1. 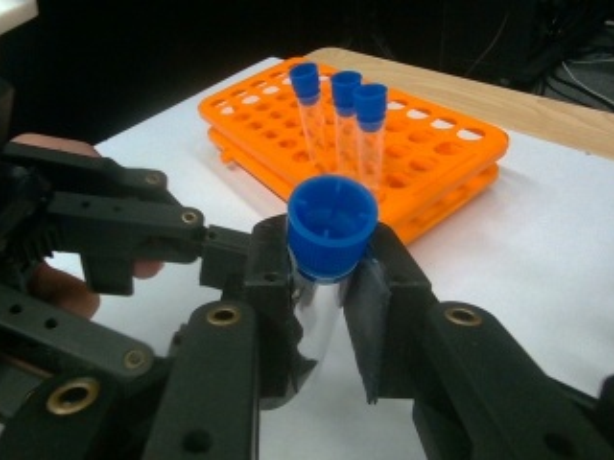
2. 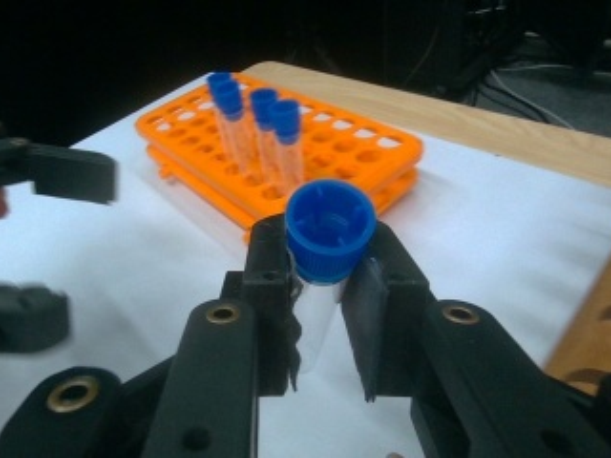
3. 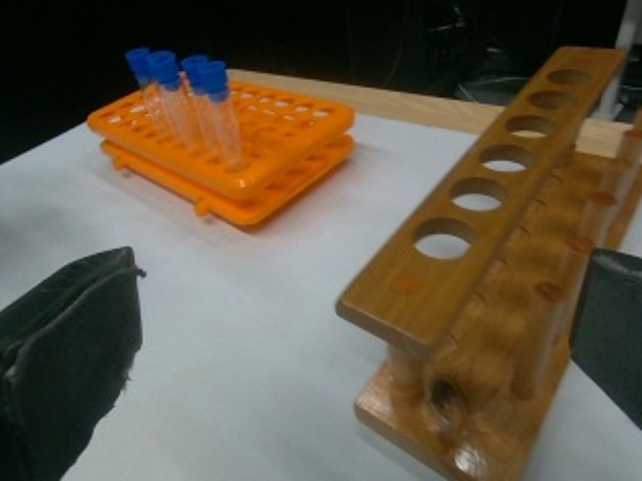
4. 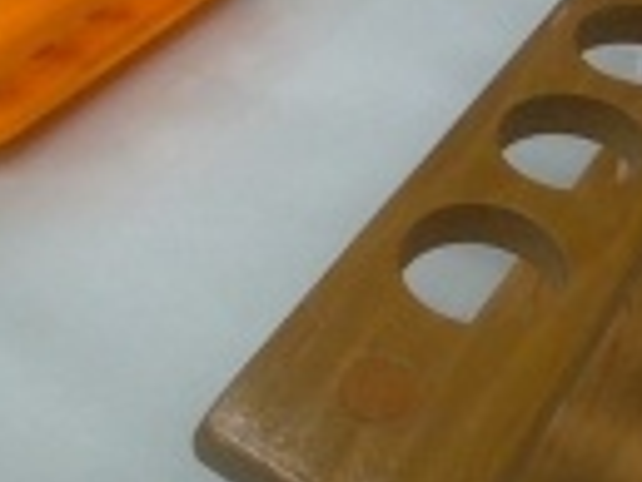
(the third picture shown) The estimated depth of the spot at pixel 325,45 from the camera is 1549 millimetres.
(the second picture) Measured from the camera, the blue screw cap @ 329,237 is 84 millimetres away.
